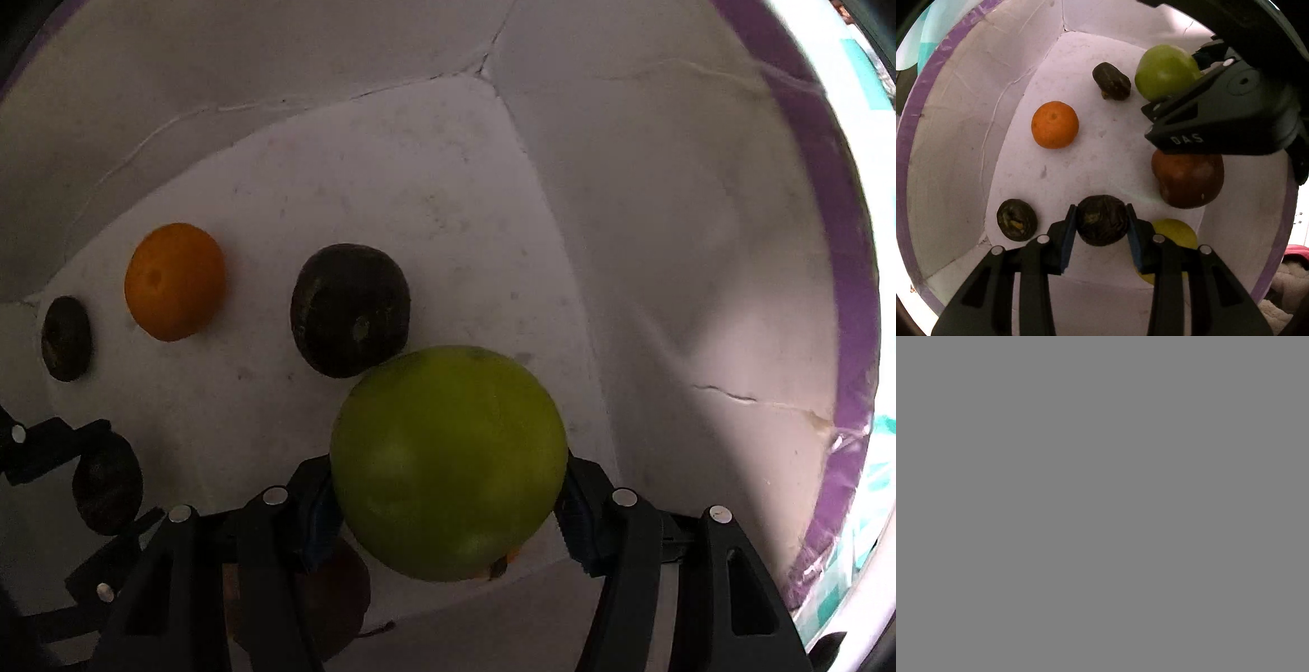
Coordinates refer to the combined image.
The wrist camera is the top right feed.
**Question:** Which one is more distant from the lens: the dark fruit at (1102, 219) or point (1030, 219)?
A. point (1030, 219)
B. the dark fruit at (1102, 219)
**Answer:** A

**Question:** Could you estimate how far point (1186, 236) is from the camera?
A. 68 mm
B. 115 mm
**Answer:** B

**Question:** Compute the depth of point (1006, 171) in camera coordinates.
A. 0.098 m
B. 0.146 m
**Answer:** B

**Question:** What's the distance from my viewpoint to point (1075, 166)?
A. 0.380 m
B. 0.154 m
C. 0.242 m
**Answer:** B

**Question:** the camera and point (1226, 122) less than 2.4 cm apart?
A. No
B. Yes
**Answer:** A

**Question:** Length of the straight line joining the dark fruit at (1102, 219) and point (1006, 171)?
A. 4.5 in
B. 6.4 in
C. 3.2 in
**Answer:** A

